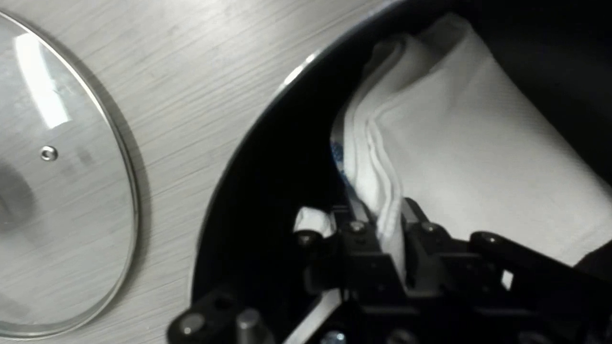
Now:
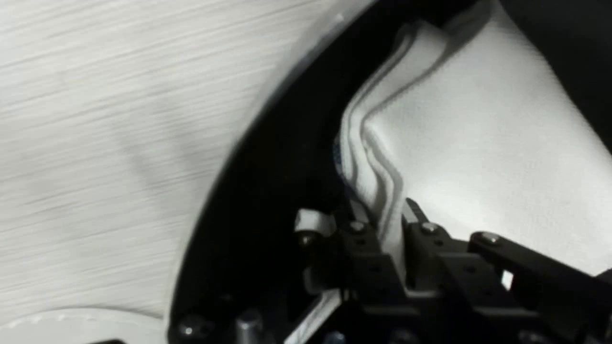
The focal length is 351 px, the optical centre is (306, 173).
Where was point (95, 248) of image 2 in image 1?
hidden
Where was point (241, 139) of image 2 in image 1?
hidden
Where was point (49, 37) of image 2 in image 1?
[207, 126]
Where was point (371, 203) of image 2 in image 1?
moved
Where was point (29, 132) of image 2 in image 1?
[193, 198]
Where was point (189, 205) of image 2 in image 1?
hidden
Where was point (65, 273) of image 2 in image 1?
hidden
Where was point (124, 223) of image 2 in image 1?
hidden
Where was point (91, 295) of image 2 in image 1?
hidden
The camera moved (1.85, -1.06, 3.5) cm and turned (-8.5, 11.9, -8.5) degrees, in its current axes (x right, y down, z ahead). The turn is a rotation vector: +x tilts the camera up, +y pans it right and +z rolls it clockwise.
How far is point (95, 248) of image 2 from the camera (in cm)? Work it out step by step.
Same point in image 1: hidden, so can't triangulate
Estimated depth: about 20.0 cm
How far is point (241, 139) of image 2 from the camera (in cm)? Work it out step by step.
Same point in image 1: hidden, so can't triangulate
Estimated depth: about 17.5 cm
